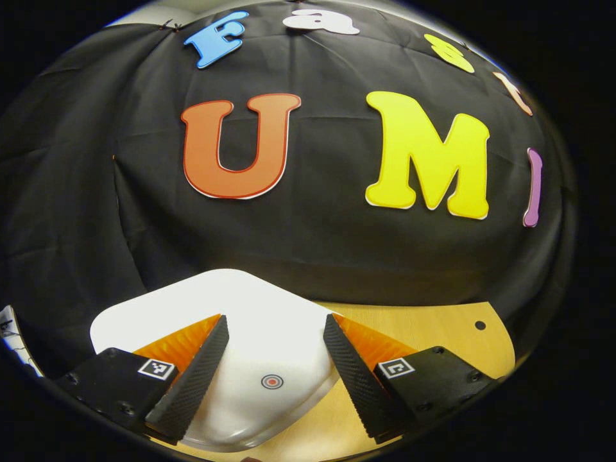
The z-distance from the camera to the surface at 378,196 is 16.1 in.
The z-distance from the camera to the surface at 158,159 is 15.4 in.
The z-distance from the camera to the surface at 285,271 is 18.8 in.
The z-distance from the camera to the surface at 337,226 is 17.3 in.
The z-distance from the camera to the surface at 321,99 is 14.0 in.
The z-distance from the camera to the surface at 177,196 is 16.7 in.
